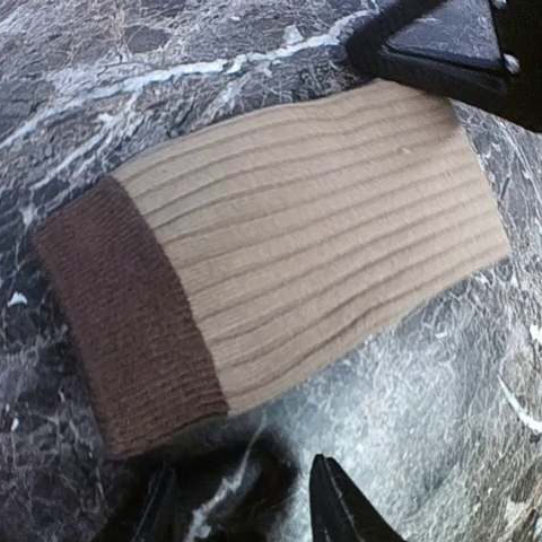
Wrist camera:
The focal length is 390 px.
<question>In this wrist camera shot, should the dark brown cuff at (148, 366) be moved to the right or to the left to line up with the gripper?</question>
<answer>right</answer>
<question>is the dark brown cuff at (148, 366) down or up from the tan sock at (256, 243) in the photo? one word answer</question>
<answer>down</answer>
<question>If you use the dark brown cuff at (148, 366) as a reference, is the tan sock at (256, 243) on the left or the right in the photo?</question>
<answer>right</answer>
